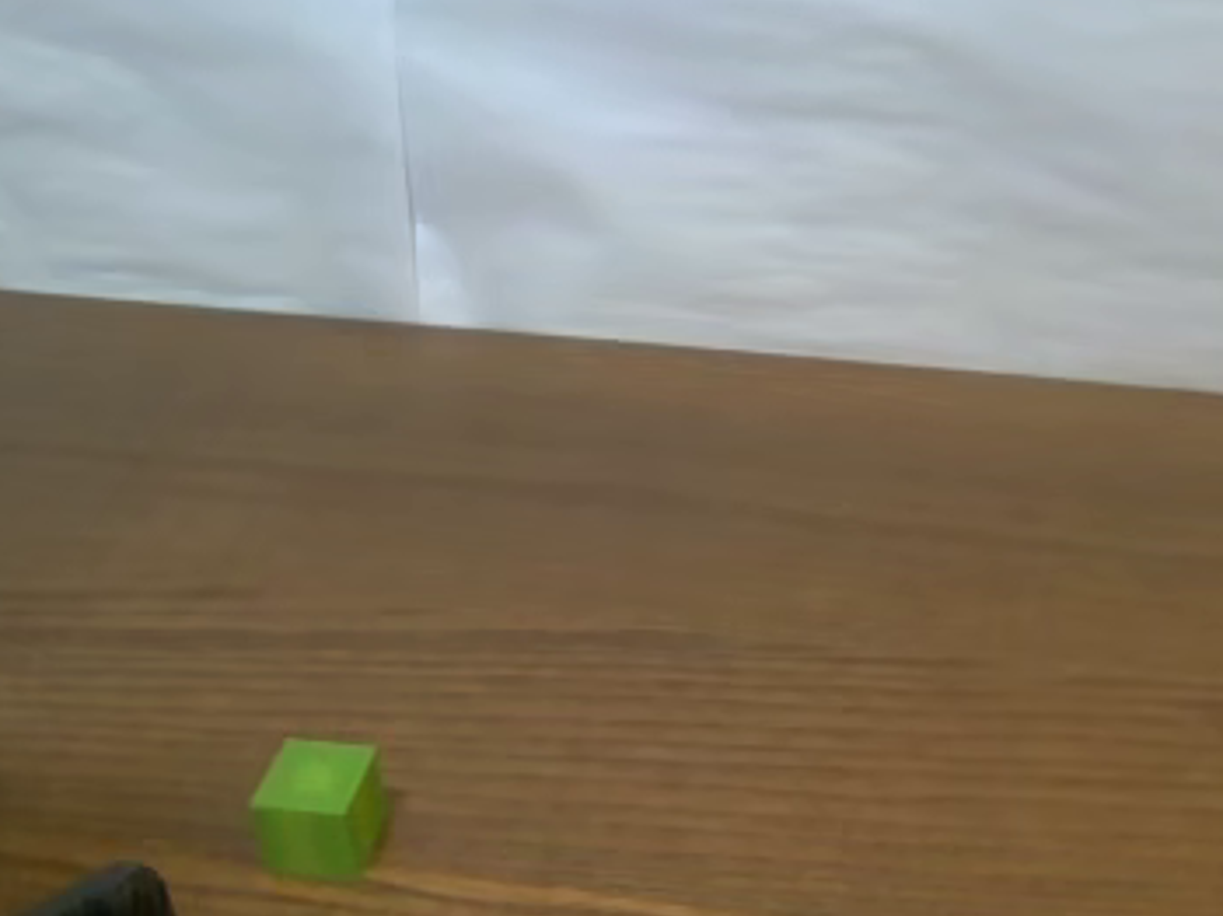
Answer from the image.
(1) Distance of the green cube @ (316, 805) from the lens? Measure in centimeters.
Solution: 30.8 centimeters
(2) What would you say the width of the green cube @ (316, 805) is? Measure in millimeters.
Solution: 35 millimeters
